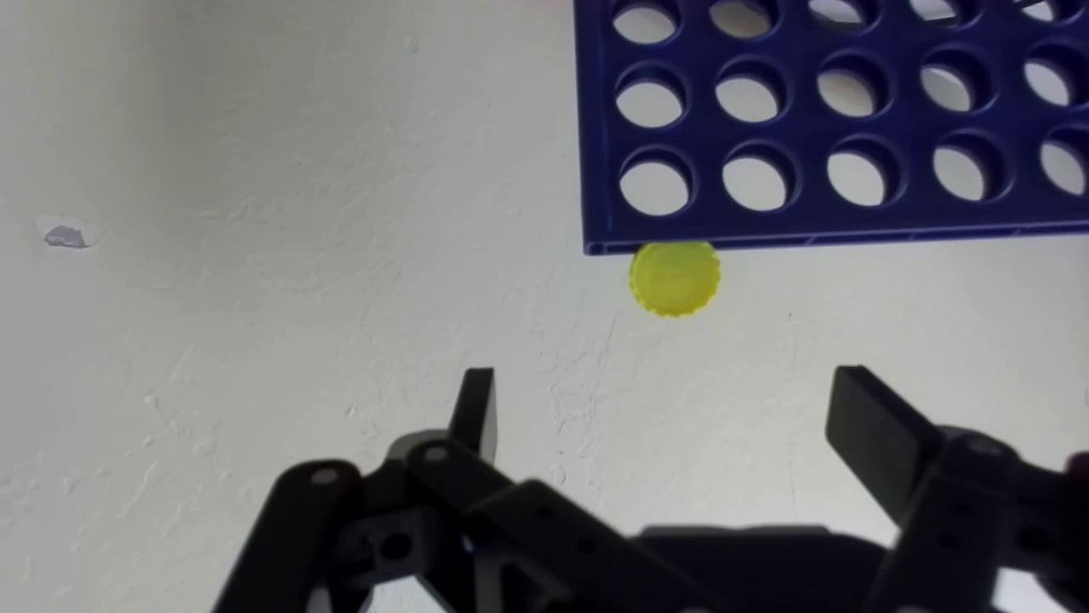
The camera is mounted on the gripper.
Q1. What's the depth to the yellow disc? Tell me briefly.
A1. That's 8.5 in.

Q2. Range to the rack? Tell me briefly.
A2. It's roughly 8.0 in from the lens.

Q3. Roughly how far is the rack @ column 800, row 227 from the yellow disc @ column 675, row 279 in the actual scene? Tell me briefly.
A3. approx 1.7 in

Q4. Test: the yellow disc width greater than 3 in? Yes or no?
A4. No

